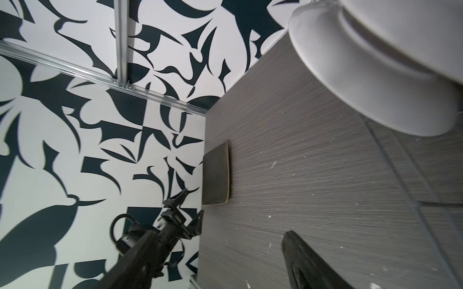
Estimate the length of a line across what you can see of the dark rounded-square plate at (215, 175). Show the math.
True size: about 20.5 cm
Edges: (216, 147), (216, 204)
Apparent size = 204 - 147 = 57 px
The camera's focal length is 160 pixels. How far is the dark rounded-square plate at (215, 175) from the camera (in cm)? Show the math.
Distance = focal length * true size / apparent size = 160 * 20.5 / 57 = 57.5 cm
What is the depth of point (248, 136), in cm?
51.0
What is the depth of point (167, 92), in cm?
77.7
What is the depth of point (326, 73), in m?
0.14
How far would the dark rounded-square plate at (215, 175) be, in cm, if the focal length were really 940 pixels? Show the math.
Distance = focal length * true size / apparent size = 940 * 20.5 / 57 = 338.1 cm
